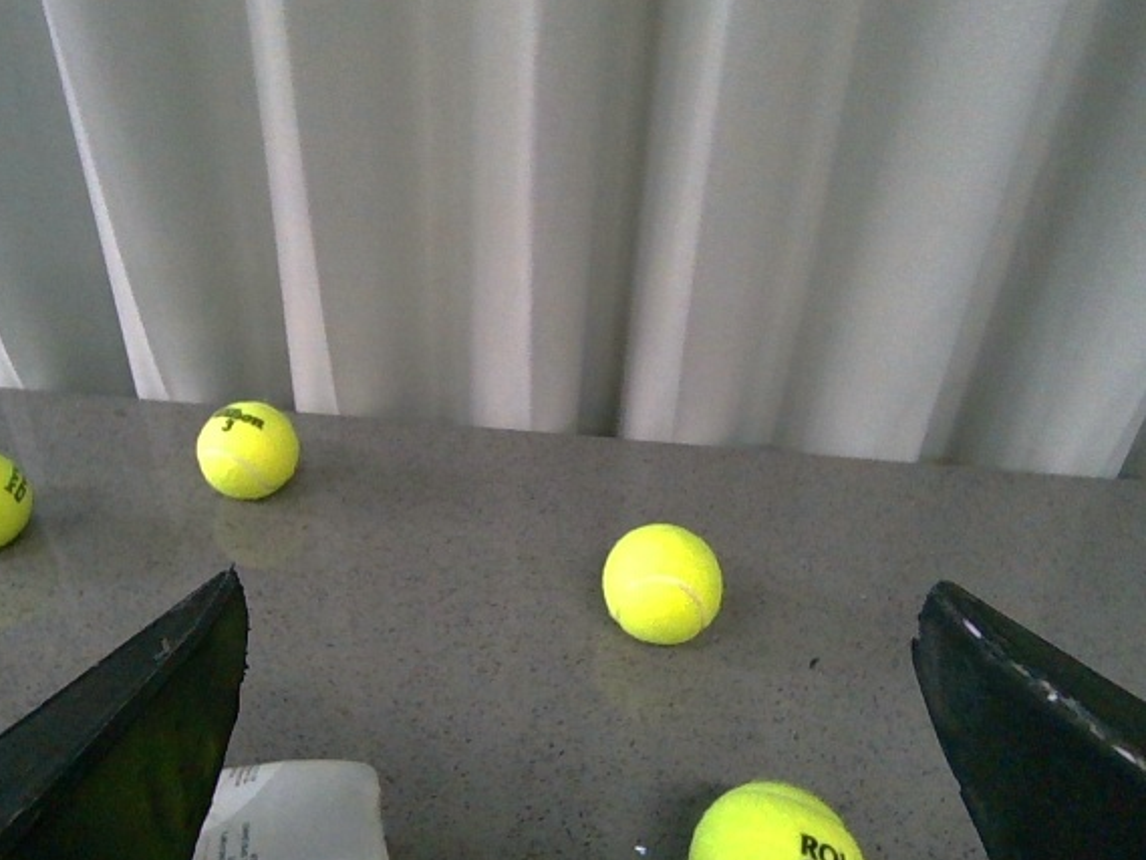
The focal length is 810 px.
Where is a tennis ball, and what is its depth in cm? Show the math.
Position in the image: (665, 585)
Endpoints: (603, 584), (722, 584)
Size in pixels = 722 - 603 = 119 px
Actual size ≈ 6.6 cm
Distance from the camera = focal length * actual size / size in pixels = 810 * 6.6 / 119 = 44.9 cm
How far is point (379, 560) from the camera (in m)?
0.528
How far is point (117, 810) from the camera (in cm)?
7.3
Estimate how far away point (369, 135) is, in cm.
57.8
